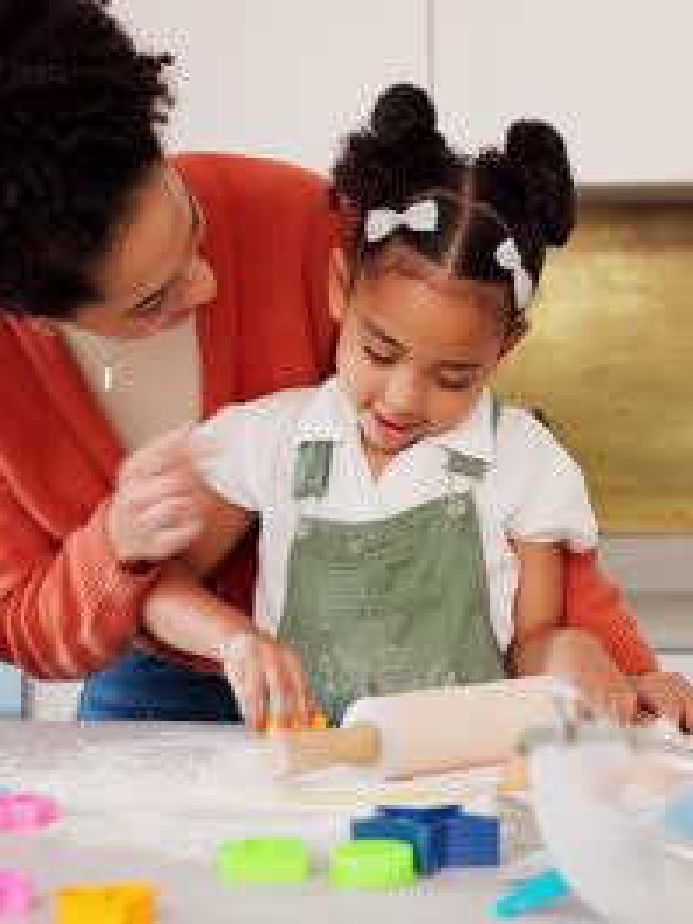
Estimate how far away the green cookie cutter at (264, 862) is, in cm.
73.0
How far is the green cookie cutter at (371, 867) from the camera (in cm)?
72.0
